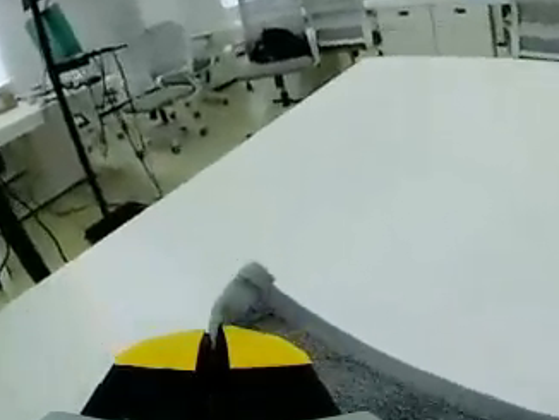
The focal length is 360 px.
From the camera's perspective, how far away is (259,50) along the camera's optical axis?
87.28 inches

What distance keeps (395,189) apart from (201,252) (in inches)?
7.25

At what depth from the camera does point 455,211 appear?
28.4cm

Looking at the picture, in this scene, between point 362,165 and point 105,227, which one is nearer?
point 362,165

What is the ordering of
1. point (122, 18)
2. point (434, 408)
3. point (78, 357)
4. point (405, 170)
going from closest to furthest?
point (434, 408) → point (78, 357) → point (405, 170) → point (122, 18)

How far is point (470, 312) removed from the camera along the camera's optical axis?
0.656 feet

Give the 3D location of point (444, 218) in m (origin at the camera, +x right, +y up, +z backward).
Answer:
(0.138, -0.010, -0.281)

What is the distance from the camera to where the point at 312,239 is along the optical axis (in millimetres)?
295

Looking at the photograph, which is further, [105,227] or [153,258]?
[105,227]

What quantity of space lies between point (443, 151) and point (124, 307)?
1.138ft

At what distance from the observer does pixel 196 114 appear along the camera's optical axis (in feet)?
11.074

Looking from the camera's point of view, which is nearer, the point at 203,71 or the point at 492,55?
the point at 492,55

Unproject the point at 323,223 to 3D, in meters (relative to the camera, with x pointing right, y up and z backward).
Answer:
(0.037, -0.012, -0.310)

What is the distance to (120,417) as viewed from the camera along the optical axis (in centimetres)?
6.3

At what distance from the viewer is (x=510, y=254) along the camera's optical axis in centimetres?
22.8

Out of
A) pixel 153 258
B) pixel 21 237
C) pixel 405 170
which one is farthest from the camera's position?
pixel 21 237

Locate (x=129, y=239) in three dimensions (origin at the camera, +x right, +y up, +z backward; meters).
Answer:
(-0.147, -0.031, -0.339)

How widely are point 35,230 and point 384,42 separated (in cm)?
274.9

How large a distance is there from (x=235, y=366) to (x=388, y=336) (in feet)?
0.460

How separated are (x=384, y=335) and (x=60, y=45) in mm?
1517

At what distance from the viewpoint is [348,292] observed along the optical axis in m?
0.240

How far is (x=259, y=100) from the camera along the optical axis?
337.8cm

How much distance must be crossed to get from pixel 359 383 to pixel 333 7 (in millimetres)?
2637
